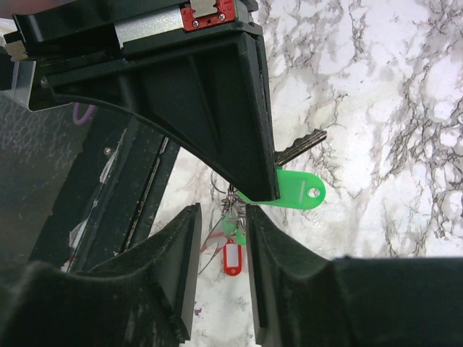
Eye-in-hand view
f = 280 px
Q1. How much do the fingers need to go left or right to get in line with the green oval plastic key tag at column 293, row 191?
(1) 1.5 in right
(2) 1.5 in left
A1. 1

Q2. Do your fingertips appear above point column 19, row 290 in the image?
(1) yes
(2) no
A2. 1

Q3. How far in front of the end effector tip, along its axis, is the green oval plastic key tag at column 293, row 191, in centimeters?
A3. 0.9 cm

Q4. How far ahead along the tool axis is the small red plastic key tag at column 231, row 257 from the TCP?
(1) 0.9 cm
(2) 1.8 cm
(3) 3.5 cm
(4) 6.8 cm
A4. 4

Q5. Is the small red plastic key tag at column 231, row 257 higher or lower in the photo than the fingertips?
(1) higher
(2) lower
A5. 2

